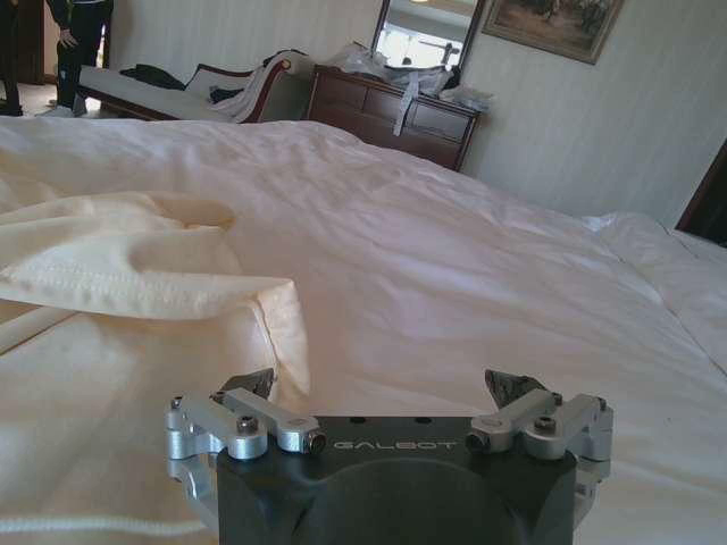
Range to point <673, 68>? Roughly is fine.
2.91 metres
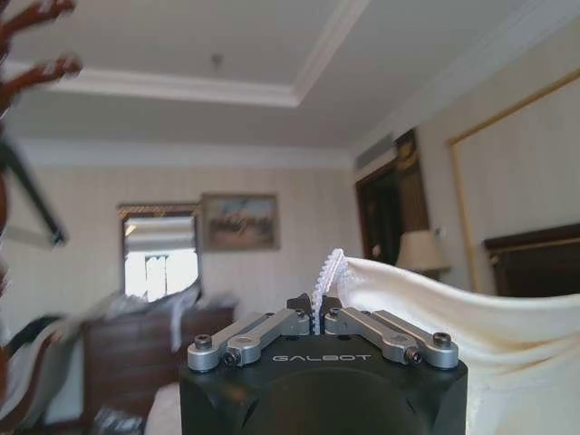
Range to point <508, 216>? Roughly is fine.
2.30 metres
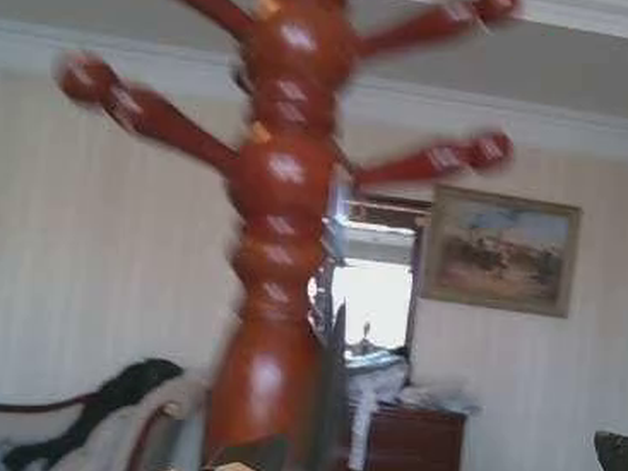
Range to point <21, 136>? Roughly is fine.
3.64 metres
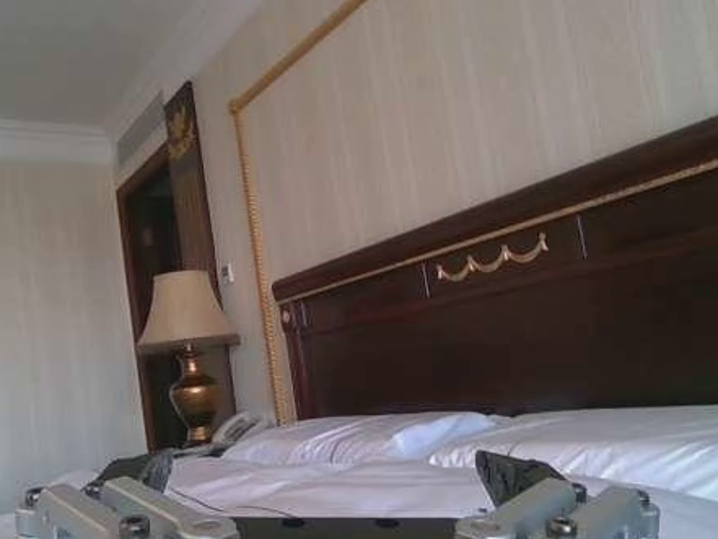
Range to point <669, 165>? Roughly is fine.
1.31 metres
